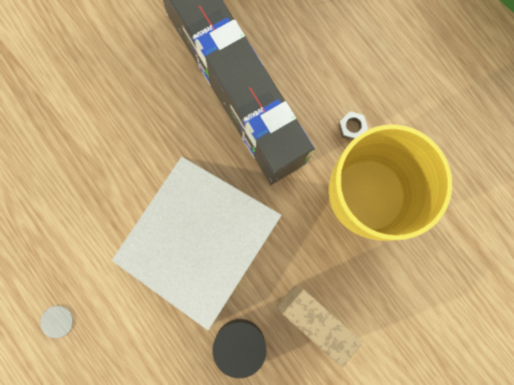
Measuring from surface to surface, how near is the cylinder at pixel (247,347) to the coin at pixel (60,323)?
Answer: 8.8 centimetres
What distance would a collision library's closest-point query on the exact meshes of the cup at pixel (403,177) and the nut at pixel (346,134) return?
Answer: 1.1 centimetres
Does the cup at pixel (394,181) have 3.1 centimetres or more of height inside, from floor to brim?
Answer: yep
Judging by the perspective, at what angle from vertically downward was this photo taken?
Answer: 8°
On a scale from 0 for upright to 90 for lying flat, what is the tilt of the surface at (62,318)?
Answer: 90°
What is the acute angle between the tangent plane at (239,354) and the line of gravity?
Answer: 90°
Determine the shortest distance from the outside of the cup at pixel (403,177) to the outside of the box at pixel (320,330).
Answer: 4.3 centimetres
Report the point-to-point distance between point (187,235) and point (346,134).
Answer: 11.9 centimetres
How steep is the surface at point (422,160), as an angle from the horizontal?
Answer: 87°
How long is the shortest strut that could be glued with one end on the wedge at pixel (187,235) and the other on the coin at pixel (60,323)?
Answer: 4.0 centimetres
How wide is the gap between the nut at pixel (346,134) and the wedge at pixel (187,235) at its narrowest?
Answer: 6.7 centimetres
